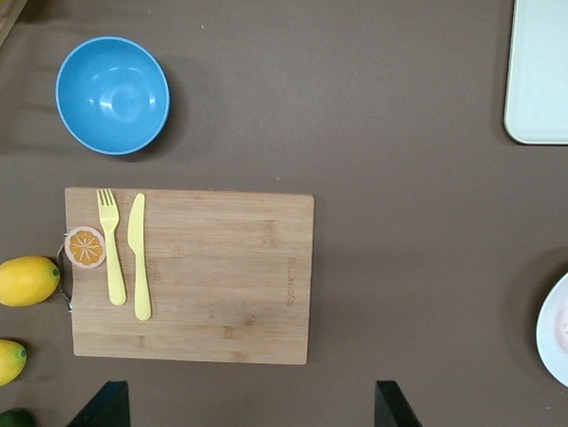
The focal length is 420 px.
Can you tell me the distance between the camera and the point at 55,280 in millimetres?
542

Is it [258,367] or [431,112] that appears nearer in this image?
[431,112]

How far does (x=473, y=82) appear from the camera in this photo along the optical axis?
1.786 feet

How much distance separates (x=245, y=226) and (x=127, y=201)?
6.22 inches

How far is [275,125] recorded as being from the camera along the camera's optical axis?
1.806 feet

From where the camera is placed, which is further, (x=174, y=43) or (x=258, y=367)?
(x=258, y=367)

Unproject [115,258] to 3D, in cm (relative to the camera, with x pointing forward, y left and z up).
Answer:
(55.1, 22.4, -6.0)

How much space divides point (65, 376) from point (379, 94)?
1.937 feet

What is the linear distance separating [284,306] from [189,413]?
21.8 cm

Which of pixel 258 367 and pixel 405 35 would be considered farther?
pixel 258 367

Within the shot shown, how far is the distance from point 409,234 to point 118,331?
16.61 inches

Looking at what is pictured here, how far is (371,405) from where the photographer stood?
23.41 inches

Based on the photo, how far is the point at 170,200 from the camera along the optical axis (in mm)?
549

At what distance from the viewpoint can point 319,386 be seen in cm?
59.1

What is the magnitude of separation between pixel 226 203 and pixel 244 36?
213mm

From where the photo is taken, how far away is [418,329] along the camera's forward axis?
582mm

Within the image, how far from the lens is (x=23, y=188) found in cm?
55.8

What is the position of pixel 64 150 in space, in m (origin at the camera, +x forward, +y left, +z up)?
(0.553, 0.292, 0.084)

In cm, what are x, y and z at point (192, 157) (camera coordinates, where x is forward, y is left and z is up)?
(55.5, 12.1, 7.3)

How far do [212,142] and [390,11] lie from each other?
0.279 metres

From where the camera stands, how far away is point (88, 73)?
0.509m
